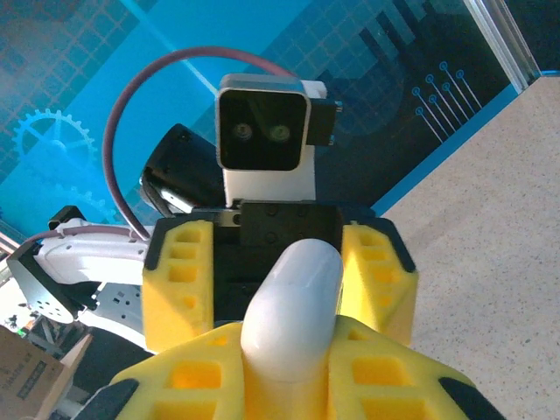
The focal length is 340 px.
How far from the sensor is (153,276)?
125mm

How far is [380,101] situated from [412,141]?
0.399 feet

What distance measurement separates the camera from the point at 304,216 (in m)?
0.184

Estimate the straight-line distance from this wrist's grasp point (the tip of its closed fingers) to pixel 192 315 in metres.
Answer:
0.039

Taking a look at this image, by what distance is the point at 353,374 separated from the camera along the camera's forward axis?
0.212 feet

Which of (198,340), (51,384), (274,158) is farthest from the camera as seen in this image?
(51,384)

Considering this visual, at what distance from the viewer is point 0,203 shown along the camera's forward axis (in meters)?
0.704

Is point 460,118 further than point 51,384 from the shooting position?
No

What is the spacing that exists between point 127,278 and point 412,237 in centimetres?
47.9

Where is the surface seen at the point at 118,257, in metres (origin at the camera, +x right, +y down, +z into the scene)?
(-0.161, 0.044, 0.337)

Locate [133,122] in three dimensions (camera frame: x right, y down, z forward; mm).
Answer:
(-296, -183, 683)

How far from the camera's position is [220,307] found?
181 mm

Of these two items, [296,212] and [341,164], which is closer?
[296,212]

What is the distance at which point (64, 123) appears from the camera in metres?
0.667

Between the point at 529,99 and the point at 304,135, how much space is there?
697mm

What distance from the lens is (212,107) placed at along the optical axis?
0.692 m

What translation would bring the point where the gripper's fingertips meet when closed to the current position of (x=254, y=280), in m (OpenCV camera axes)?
(-0.016, 0.002, 0.094)

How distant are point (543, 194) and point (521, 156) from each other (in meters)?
0.110

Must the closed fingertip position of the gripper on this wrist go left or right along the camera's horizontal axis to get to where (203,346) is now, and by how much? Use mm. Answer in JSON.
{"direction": "left", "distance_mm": 19}

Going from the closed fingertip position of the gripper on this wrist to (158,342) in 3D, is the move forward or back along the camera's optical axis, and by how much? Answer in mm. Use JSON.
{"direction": "forward", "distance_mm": 32}

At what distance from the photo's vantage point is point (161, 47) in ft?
2.109

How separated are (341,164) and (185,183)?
565 mm

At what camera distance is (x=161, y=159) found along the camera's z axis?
0.801 feet

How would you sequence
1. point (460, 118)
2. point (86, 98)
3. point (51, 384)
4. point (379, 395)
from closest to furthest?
point (379, 395) < point (86, 98) < point (460, 118) < point (51, 384)

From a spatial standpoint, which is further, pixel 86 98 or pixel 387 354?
pixel 86 98

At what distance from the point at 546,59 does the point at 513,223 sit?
428 mm

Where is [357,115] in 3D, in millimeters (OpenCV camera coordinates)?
(163, -211, 734)
